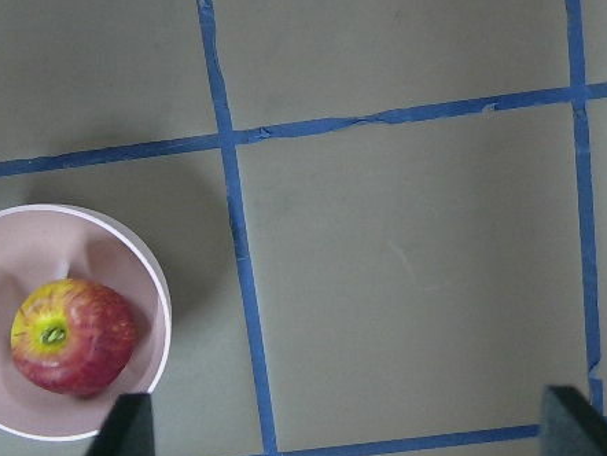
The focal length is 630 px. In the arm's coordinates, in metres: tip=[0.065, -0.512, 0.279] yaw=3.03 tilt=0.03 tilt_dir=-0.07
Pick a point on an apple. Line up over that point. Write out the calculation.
Apple: at (74, 331)
Where the gripper would land: (328, 220)
Gap right in the image ≈ -0.158 m
Gap up in the image ≈ -0.057 m
Image right, in the arm's axes = (cos(yaw), sin(yaw)) = (cos(3.03), sin(3.03)) = (-0.994, 0.111)
Image up, in the arm's axes = (-sin(yaw), cos(yaw)) = (-0.111, -0.994)
Move = gap right × image right + gap up × image up = -0.158 × (-0.994, 0.111) + (-0.057) × (-0.111, -0.994) = (0.163, 0.039) m
Target = tip + move = (0.065, -0.512) + (0.163, 0.039) = (0.228, -0.473) m
Length of the move = √(0.163² + 0.039²) = 0.168 m
Lined up already (within 0.02 m)? 0.168 ≥ 0.02, so no
